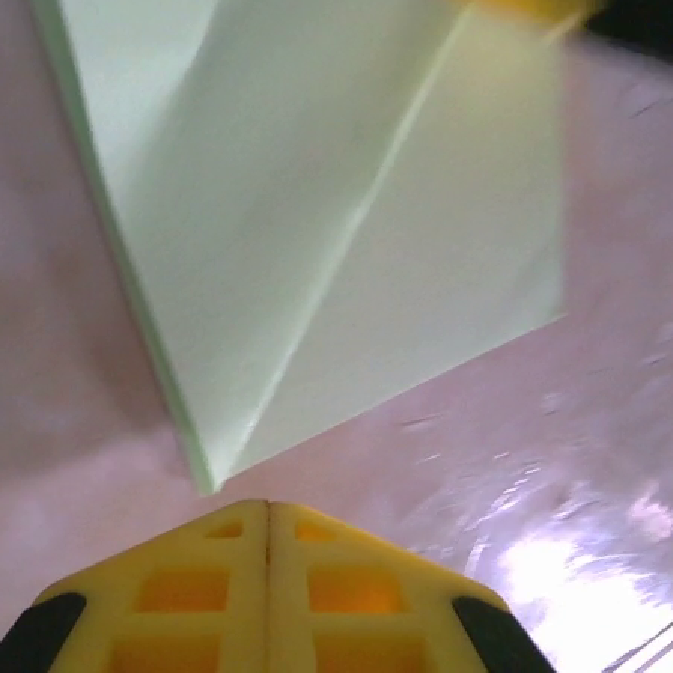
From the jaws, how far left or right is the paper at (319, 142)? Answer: 0.3 inches right
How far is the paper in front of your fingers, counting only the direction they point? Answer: 1.6 inches
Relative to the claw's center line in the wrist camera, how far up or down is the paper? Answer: 2.1 inches up
